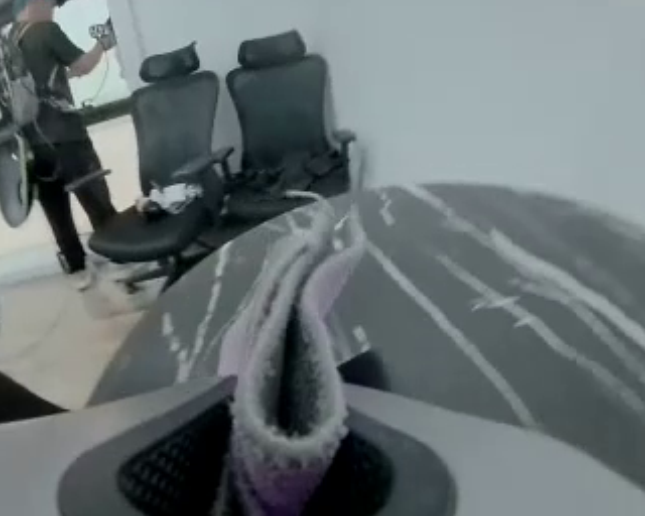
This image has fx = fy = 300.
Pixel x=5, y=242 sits 1.53 m from the camera.
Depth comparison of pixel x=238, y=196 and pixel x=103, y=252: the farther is pixel x=238, y=196.
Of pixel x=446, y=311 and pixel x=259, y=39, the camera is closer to pixel x=446, y=311.
